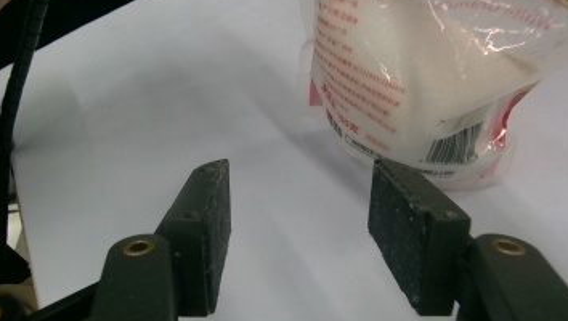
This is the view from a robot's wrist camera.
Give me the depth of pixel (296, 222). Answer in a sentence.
From the viewpoint of this photo, pixel (296, 222) is 20.4 cm away.
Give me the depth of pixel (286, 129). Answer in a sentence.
From the viewpoint of this photo, pixel (286, 129) is 24.5 cm away.
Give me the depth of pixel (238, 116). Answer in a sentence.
From the viewpoint of this photo, pixel (238, 116) is 26.0 cm away.
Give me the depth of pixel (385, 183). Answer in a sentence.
From the viewpoint of this photo, pixel (385, 183) is 8.9 cm away.
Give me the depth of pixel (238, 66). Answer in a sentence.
From the viewpoint of this photo, pixel (238, 66) is 29.1 cm away.
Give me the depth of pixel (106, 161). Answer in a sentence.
From the viewpoint of this photo, pixel (106, 161) is 26.1 cm away.
